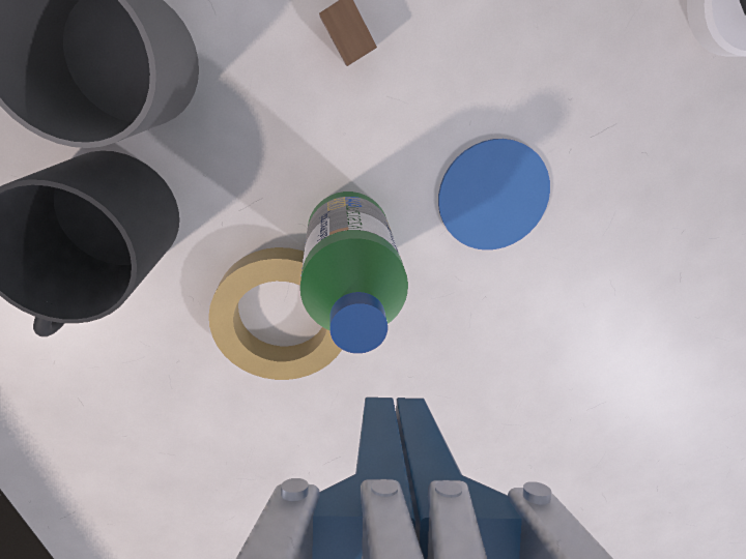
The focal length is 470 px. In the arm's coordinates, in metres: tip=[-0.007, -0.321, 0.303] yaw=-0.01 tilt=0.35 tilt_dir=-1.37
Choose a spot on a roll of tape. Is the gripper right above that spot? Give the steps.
Roll of tape: at (244, 341)
Spot straight below the gripper: (352, 190)
Error right in the picture ≈ -0.090 m
Error up in the picture ≈ -0.126 m
Picture right, in the arm's axes = (cos(yaw), sin(yaw)) = (cos(-0.01), sin(-0.01)) = (1.000, -0.010)
Picture up, in the arm's axes = (-sin(yaw), cos(yaw)) = (0.010, 1.000)
Move = error right · picture right + error up · picture up = -0.090 · (1.000, -0.010) + (-0.126) · (0.010, 1.000) = (-0.091, -0.125) m
Goal = tip + move = (-0.007, -0.321) + (-0.091, -0.125) = (-0.098, -0.446) m
Distance to move = √((-0.091)² + (-0.125)²) = 0.155 m
Lined up (within 0.02 m)? 0.155 ≥ 0.02, so no
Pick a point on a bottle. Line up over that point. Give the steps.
Bottle: at (352, 271)
Spot straight below the gripper: (352, 190)
Error right in the picture ≈ -0.005 m
Error up in the picture ≈ -0.014 m
Picture right, in the arm's axes = (cos(yaw), sin(yaw)) = (cos(-0.01), sin(-0.01)) = (1.000, -0.010)
Picture up, in the arm's axes = (-sin(yaw), cos(yaw)) = (0.010, 1.000)
Move = error right · picture right + error up · picture up = -0.005 · (1.000, -0.010) + (-0.014) · (0.010, 1.000) = (-0.005, -0.014) m
Goal = tip + move = (-0.007, -0.321) + (-0.005, -0.014) = (-0.012, -0.335) m
Distance to move = √((-0.005)² + (-0.014)²) = 0.015 m
Already lined up (within 0.02 m)? 0.015 < 0.02, so yes
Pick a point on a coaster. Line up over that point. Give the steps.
Coaster: at (493, 194)
Spot straight below the gripper: (352, 190)
Error right in the picture ≈ 0.112 m
Error up in the picture ≈ -0.001 m
Picture right, in the arm's axes = (cos(yaw), sin(yaw)) = (cos(-0.01), sin(-0.01)) = (1.000, -0.010)
Picture up, in the arm's axes = (-sin(yaw), cos(yaw)) = (0.010, 1.000)
Move = error right · picture right + error up · picture up = 0.112 · (1.000, -0.010) + (-0.001) · (0.010, 1.000) = (0.112, -0.002) m
Goal = tip + move = (-0.007, -0.321) + (0.112, -0.002) = (0.105, -0.323) m
Distance to move = √(0.112² + (-0.002)²) = 0.112 m
Already lined up (within 0.02 m)? 0.112 ≥ 0.02, so no
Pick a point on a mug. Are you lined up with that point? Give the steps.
Mug: at (94, 67)
Spot straight below the gripper: (352, 190)
Error right in the picture ≈ -0.173 m
Error up in the picture ≈ 0.081 m
Picture right, in the arm's axes = (cos(yaw), sin(yaw)) = (cos(-0.01), sin(-0.01)) = (1.000, -0.010)
Picture up, in the arm's axes = (-sin(yaw), cos(yaw)) = (0.010, 1.000)
Move = error right · picture right + error up · picture up = -0.173 · (1.000, -0.010) + 0.081 · (0.010, 1.000) = (-0.172, 0.083) m
Goal = tip + move = (-0.007, -0.321) + (-0.172, 0.083) = (-0.179, -0.238) m
Distance to move = √((-0.172)² + 0.083²) = 0.191 m
Lined up (within 0.02 m)? 0.191 ≥ 0.02, so no
